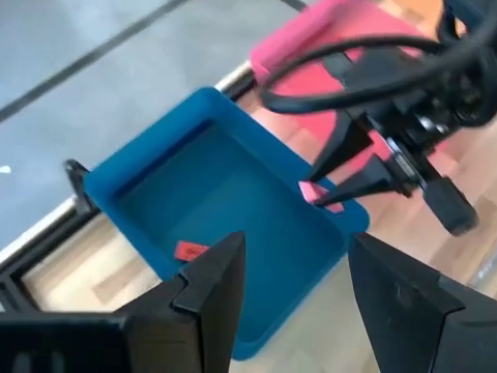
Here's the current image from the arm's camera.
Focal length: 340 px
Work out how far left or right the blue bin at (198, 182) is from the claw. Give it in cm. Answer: Left: 10.5 cm
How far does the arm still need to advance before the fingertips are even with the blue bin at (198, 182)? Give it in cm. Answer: 30.2 cm
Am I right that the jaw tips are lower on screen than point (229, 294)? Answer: No
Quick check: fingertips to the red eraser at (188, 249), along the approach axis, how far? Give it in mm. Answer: 235 mm
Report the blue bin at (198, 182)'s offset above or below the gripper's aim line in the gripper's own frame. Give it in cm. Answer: Down: 8.1 cm
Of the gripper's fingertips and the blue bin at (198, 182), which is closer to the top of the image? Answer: The blue bin at (198, 182)
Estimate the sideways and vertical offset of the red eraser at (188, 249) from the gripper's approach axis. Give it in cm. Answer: Left: 10.5 cm, then down: 13.7 cm
